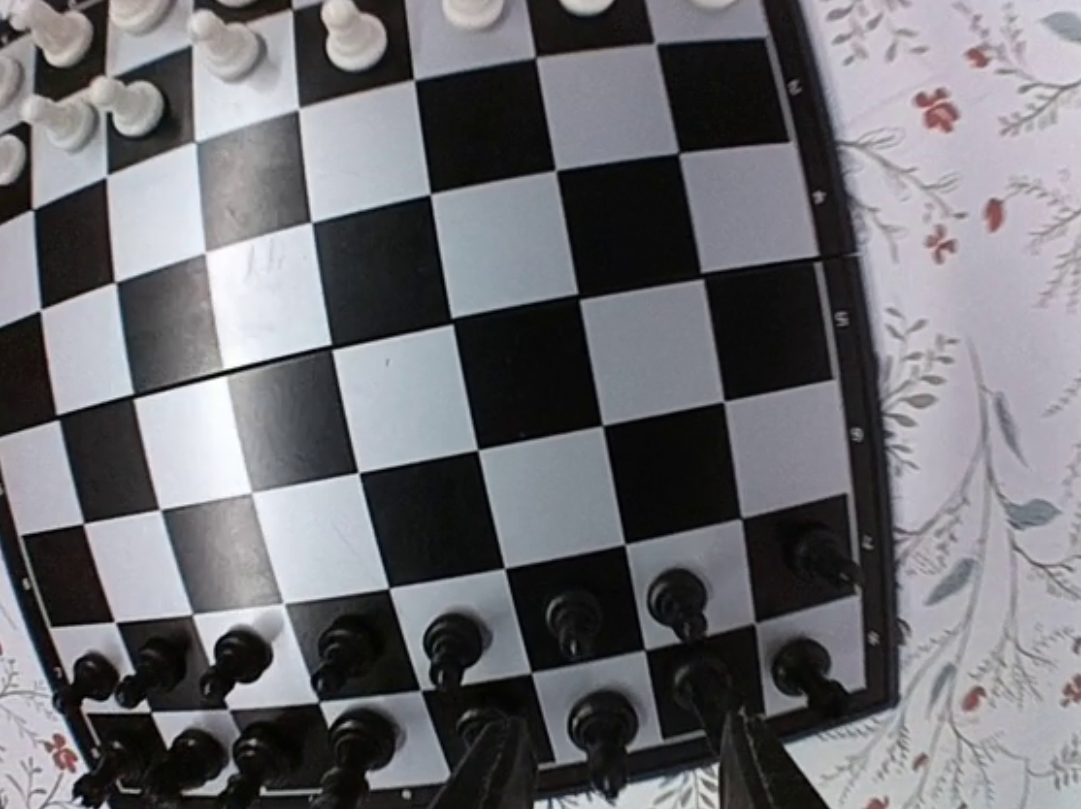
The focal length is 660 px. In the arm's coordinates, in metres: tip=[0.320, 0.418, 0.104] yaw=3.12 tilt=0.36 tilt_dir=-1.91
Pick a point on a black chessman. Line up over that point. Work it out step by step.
Black chessman: at (363, 734)
Going straight down, the gripper lands at: (588, 588)
Error right in the picture ≈ -0.064 m
Error up in the picture ≈ -0.041 m
Picture right, in the arm's axes = (cos(yaw), sin(yaw)) = (cos(3.12), sin(3.12)) = (-1.000, 0.022)
Picture up, in the arm's axes = (-sin(yaw), cos(yaw)) = (-0.022, -1.000)
Move = error right × picture right + error up × picture up = -0.064 × (-1.000, 0.022) + (-0.041) × (-0.022, -1.000) = (0.065, 0.040) m
New position = tip + move = (0.320, 0.418) + (0.065, 0.040) = (0.385, 0.458) m
Distance to move = √(0.065² + 0.040²) = 0.076 m
Lined up before moving (within 0.02 m)? 0.076 ≥ 0.02, so no
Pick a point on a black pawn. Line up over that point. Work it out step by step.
Black pawn: at (243, 654)
Going straight down, the gripper lands at: (588, 588)
Error right in the picture ≈ -0.097 m
Error up in the picture ≈ -0.019 m
Picture right, in the arm's axes = (cos(yaw), sin(yaw)) = (cos(3.12), sin(3.12)) = (-1.000, 0.022)
Picture up, in the arm's axes = (-sin(yaw), cos(yaw)) = (-0.022, -1.000)
Move = error right × picture right + error up × picture up = -0.097 × (-1.000, 0.022) + (-0.019) × (-0.022, -1.000) = (0.097, 0.017) m
New position = tip + move = (0.320, 0.418) + (0.097, 0.017) = (0.417, 0.435) m
Distance to move = √(0.097² + 0.017²) = 0.098 m
Lined up before moving (within 0.02 m)? 0.098 ≥ 0.02, so no
